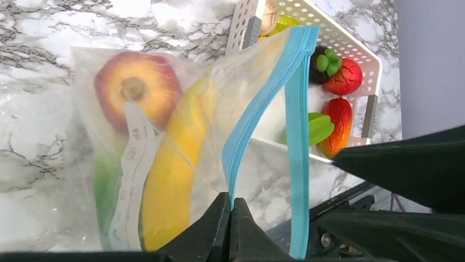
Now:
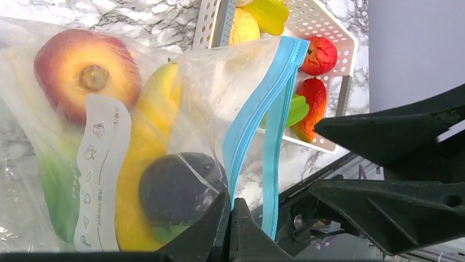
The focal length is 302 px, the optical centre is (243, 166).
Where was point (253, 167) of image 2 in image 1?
[280, 183]
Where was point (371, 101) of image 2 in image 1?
[403, 124]
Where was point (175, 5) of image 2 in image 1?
[209, 33]
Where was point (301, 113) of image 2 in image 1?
[326, 131]
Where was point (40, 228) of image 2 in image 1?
[84, 225]
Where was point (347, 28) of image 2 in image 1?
[376, 51]
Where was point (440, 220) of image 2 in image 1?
moved
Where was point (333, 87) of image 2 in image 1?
[361, 107]
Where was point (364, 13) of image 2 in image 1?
[393, 37]
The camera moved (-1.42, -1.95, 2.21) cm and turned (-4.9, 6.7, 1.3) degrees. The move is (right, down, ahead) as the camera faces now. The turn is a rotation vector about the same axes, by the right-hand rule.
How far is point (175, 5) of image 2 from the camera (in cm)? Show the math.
In image 1: (209, 33)
Lens distortion: small
Without the rotation = (209, 33) rotated by (4.9, -6.7, -1.3) degrees = (167, -1)
Shift in x = 167 - 175 = -8 px, too small to triangulate
Depth by eye ≈ 37.1 cm
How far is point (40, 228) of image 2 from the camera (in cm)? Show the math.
In image 1: (84, 225)
Lens distortion: small
Without the rotation = (84, 225) rotated by (4.9, -6.7, -1.3) degrees = (40, 206)
Shift in y = 206 - 228 = -22 px
Pixels from centre = 206 - 166 = 40 px
Depth = (focal length * move down - pixels from centre * move ahead) / shift = (302 * (-1.95) - 40 * 2.21) / (-22) = (-588.9 - 88.4) / (-22) = -677.3 / (-22) = 30.8 cm
